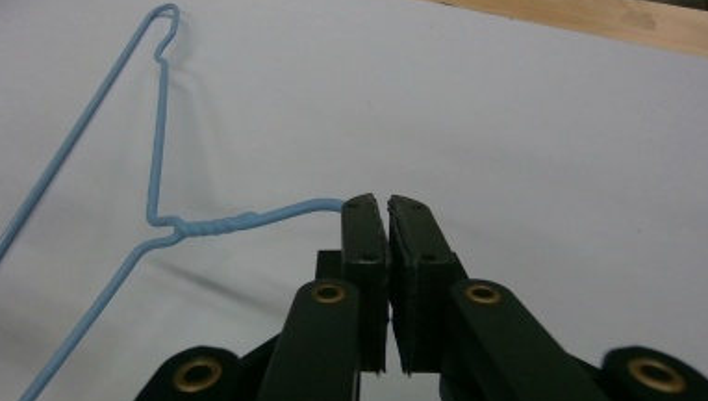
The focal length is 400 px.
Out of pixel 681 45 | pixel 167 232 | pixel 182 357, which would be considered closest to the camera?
pixel 182 357

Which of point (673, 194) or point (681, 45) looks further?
point (681, 45)

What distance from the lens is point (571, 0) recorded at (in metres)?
0.32

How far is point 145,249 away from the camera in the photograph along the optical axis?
18.6 cm

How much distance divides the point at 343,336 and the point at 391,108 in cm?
19.0

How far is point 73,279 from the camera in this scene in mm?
178

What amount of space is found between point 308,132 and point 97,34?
0.18 metres

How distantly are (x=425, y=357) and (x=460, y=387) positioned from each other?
10mm

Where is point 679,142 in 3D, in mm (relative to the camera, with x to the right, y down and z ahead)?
(175, -31, 218)

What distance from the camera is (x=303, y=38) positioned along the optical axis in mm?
273

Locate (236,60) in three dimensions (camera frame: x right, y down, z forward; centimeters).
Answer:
(-7.7, -9.1, 26.1)

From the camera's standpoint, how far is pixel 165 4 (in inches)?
11.67

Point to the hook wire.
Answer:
(308, 206)

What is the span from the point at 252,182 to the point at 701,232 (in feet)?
0.71

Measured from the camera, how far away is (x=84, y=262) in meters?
0.18

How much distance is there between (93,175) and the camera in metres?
0.21

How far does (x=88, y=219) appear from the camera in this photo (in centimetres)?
19.6

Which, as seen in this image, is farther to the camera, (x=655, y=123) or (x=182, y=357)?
(x=655, y=123)
